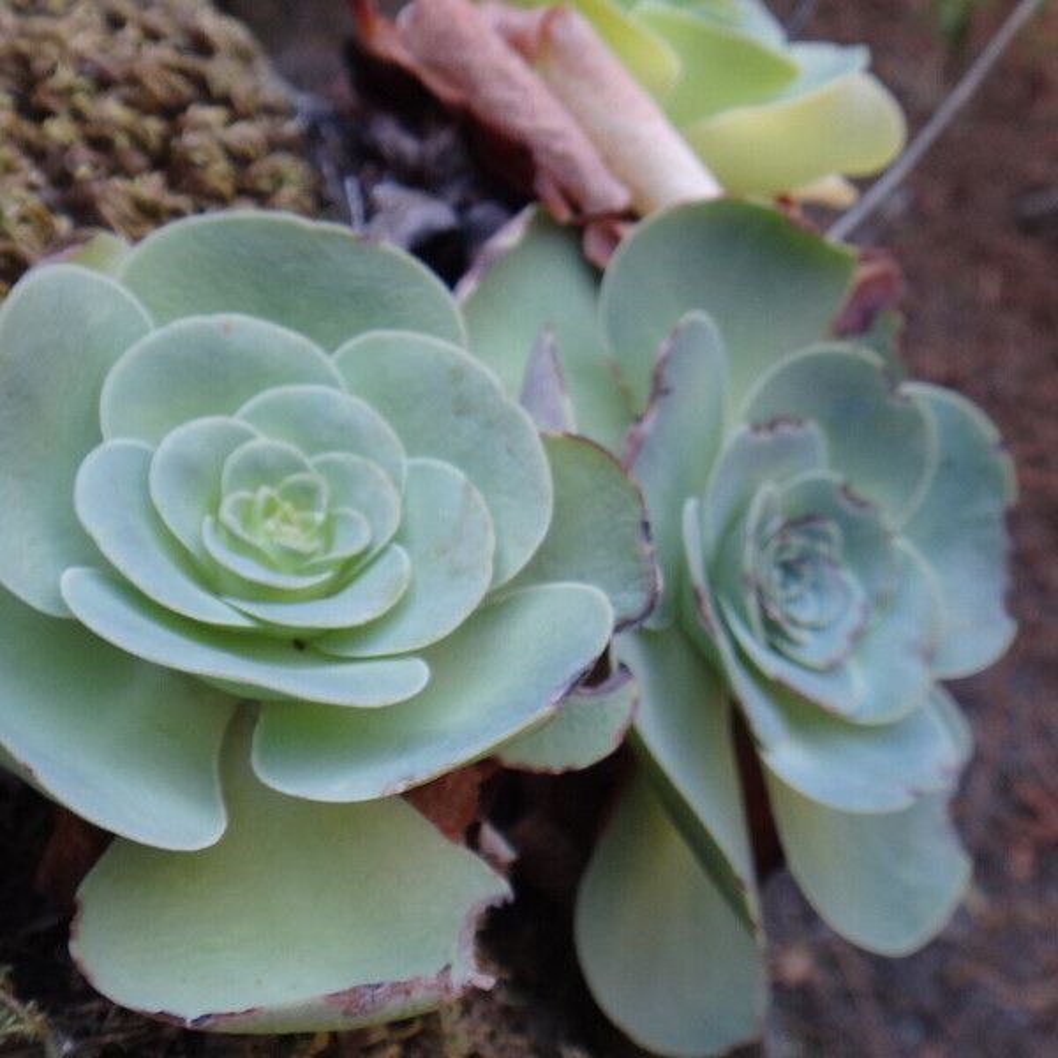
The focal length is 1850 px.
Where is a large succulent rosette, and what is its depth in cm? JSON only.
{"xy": [764, 598], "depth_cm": 30.7}
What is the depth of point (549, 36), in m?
0.318
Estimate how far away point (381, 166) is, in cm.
33.0
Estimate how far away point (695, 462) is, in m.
0.305
